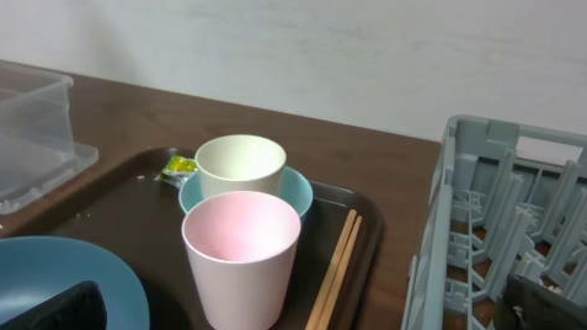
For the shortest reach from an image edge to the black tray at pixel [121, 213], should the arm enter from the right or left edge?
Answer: Left
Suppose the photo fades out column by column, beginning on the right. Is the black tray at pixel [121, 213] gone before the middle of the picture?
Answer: No
